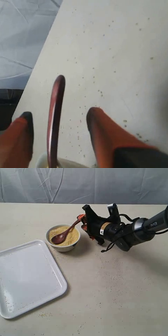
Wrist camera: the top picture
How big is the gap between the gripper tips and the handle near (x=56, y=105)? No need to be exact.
3 cm
